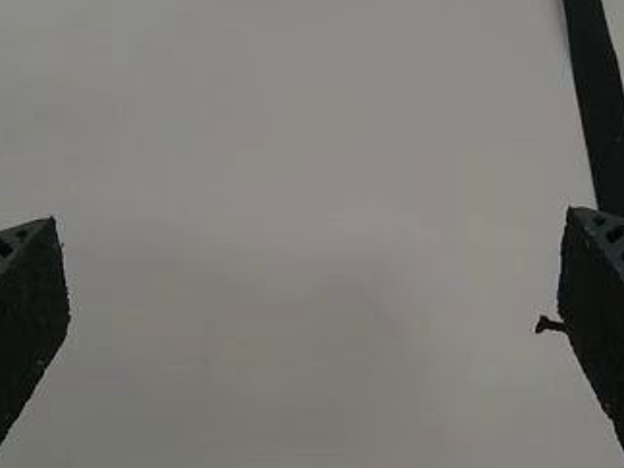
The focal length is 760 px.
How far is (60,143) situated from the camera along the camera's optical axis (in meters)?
0.387

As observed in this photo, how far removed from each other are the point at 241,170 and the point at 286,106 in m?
0.048

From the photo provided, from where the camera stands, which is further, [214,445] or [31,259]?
[214,445]

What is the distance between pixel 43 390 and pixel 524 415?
18.9 centimetres

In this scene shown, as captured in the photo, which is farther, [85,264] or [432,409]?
[85,264]

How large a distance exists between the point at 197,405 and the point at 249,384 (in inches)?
0.85

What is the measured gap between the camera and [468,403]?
0.954 feet

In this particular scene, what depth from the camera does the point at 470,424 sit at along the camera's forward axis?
0.286 metres

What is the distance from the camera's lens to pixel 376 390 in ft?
0.972

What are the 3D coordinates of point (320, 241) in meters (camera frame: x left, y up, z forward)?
(-0.004, -0.004, 0.342)

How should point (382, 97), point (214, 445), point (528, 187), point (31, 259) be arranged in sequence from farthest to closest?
point (382, 97) → point (528, 187) → point (214, 445) → point (31, 259)

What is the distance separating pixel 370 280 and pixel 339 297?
0.052ft

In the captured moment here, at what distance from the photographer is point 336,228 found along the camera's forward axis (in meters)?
0.346

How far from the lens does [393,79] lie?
405mm

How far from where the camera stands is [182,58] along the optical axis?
1.386ft

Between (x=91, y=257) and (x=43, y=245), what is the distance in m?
0.232

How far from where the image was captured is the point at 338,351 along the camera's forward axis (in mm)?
308

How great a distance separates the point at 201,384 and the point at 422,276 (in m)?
0.104

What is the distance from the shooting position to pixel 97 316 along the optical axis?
323 mm

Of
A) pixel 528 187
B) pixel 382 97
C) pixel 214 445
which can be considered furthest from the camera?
pixel 382 97

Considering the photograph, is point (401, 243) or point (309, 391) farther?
point (401, 243)

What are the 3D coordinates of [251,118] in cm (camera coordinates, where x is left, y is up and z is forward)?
(3.1, 5.9, 39.2)

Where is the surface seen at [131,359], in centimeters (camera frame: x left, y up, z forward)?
(7.2, -5.1, 31.0)
